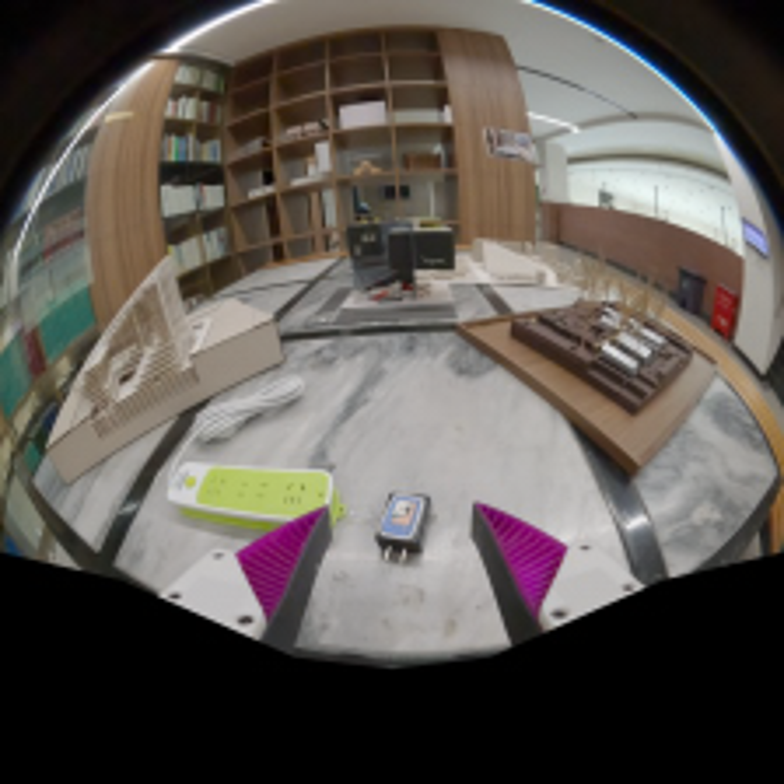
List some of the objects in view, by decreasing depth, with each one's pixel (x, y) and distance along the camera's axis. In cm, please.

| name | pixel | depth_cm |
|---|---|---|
| white architectural model | [505, 260] | 102.4 |
| brown architectural model | [624, 358] | 38.9 |
| white coiled cable | [222, 421] | 36.8 |
| wooden board | [631, 439] | 29.7 |
| green white power strip | [208, 491] | 26.1 |
| black power adapter | [400, 533] | 22.6 |

